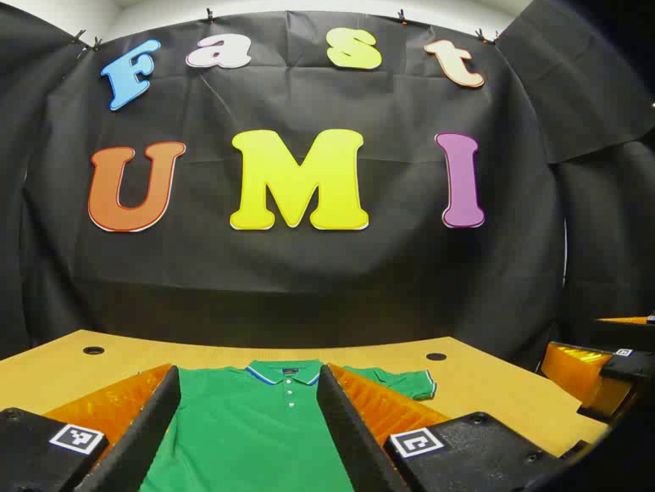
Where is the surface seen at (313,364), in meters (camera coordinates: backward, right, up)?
(-0.532, -0.017, -0.286)

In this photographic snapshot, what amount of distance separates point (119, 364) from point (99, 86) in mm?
990

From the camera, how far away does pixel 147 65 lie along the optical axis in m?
0.56

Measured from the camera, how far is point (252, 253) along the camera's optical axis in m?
0.61

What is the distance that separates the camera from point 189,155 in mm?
607

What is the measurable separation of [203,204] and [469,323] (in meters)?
0.85

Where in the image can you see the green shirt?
[247,448]

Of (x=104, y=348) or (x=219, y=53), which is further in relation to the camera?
(x=219, y=53)

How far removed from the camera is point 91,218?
525 mm

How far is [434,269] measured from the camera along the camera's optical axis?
0.69 m

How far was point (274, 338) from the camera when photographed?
0.63 m

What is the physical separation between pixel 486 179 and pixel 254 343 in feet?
2.67

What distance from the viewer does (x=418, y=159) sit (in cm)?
65.7

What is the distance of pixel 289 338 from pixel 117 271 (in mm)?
485

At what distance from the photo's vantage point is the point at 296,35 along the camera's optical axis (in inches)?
25.71

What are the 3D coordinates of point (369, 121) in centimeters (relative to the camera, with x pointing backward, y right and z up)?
(-65.9, 13.1, 37.2)
